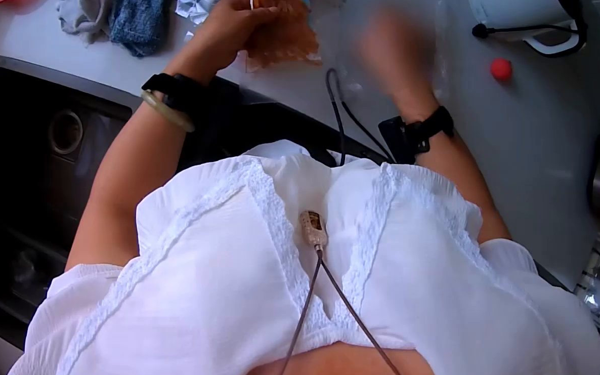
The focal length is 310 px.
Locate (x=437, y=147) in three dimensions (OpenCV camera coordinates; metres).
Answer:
(0.162, -0.050, 0.342)

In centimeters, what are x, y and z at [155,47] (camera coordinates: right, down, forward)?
(-22.4, -23.2, 42.7)

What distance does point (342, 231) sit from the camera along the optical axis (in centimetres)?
20.4

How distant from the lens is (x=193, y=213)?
0.584 feet

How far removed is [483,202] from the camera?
327 millimetres

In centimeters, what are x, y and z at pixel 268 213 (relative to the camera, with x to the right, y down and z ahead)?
(-1.8, 1.5, 17.9)

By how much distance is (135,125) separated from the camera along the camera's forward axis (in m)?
0.283

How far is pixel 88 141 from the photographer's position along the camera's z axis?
1.969ft

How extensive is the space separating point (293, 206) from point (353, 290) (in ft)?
0.209

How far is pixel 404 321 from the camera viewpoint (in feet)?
0.472

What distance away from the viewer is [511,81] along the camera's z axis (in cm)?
56.1

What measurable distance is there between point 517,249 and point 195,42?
1.291 ft

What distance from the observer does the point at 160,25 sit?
40.9 centimetres

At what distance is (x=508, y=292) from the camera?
0.160 metres
